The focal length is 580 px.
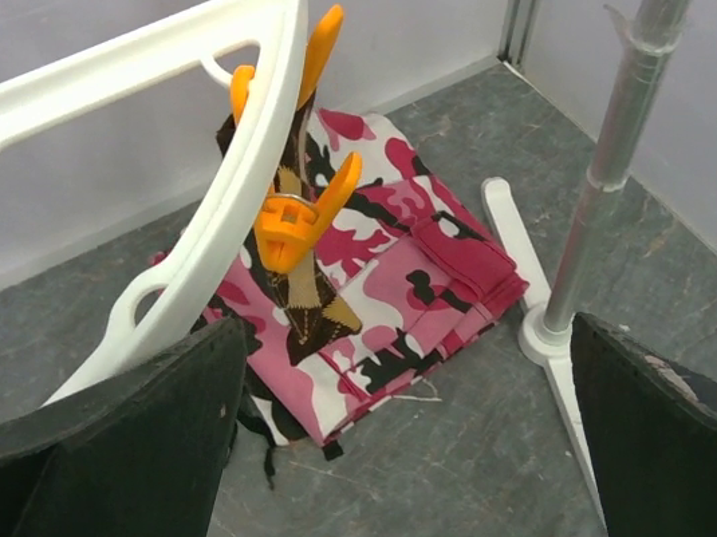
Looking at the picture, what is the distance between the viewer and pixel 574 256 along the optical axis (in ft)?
1.323

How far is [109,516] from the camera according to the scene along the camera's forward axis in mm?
86

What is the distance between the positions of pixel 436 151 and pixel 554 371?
11.71 inches

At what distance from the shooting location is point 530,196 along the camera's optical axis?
2.110 ft

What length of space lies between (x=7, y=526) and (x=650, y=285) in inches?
24.31

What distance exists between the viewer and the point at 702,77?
55.4 centimetres

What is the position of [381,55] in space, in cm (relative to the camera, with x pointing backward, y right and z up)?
(-68.3, 2.8, 25.3)

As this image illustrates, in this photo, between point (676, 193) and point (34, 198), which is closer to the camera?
point (34, 198)

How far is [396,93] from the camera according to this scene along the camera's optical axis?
734 mm

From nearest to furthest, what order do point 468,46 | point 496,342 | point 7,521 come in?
point 7,521
point 496,342
point 468,46

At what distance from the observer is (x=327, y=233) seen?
58.8 centimetres

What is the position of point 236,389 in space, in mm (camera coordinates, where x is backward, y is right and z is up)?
(-144, -29, -29)

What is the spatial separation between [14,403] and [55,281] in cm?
12.5

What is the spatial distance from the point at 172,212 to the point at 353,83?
256 mm

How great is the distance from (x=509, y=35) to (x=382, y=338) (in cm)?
47.9

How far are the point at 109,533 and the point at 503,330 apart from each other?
0.510 meters

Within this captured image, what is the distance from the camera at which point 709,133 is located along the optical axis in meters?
0.575

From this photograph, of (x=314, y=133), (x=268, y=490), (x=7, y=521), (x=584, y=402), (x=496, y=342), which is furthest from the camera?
(x=314, y=133)

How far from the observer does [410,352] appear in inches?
20.57

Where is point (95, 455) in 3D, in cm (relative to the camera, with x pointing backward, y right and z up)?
(-8.2, -3.5, -2.5)

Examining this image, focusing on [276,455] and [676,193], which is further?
[676,193]

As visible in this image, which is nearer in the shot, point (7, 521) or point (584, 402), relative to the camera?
point (7, 521)

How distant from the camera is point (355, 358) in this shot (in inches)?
20.12
